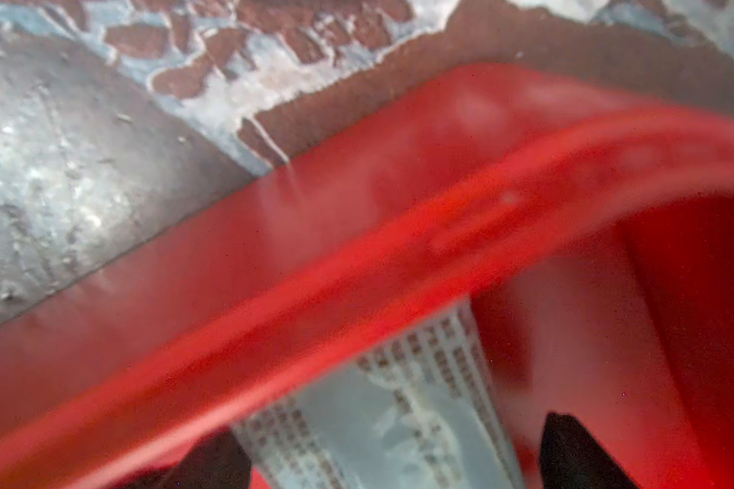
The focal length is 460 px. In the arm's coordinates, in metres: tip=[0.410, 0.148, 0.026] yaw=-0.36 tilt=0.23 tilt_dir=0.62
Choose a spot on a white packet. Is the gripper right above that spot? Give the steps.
White packet: at (422, 446)
Going straight down, the gripper lands at: (396, 438)
Error right in the image ≈ 0.004 m
Error up in the image ≈ 0.006 m
Image right, in the arm's axes = (cos(yaw), sin(yaw)) = (cos(-0.36), sin(-0.36)) = (0.936, -0.352)
Image up, in the arm's axes = (-sin(yaw), cos(yaw)) = (0.352, 0.936)
Move = error right × image right + error up × image up = 0.004 × (0.936, -0.352) + 0.006 × (0.352, 0.936) = (0.006, 0.004) m
New position = tip + move = (0.410, 0.148) + (0.006, 0.004) = (0.416, 0.152) m
Length of the move = √(0.006² + 0.004²) = 0.007 m
Lined up (within 0.02 m)? 0.007 < 0.02, so yes
